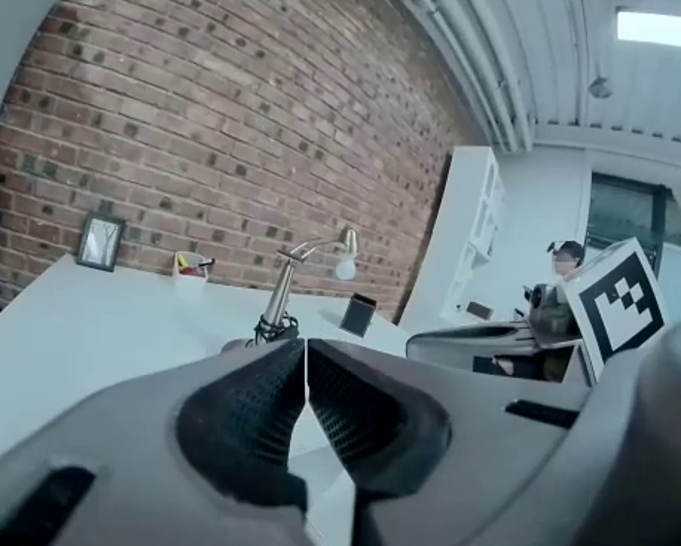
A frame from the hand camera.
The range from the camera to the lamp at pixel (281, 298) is 37.5 cm.
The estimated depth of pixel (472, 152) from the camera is 133.0 cm.
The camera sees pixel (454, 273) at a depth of 140.3 cm.
